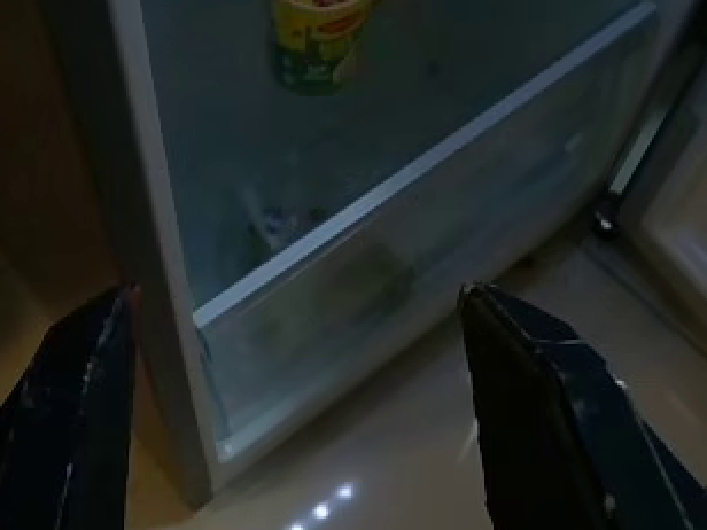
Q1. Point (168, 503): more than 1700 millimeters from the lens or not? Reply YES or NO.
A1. NO

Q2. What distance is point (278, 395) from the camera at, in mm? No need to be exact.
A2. 817

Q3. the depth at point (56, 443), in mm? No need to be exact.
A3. 76

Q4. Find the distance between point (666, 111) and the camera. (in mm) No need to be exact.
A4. 847

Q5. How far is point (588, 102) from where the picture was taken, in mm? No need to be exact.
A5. 808

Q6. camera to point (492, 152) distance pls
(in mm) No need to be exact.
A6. 733

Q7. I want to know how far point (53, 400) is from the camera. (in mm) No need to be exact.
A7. 81

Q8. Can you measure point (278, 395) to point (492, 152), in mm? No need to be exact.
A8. 279

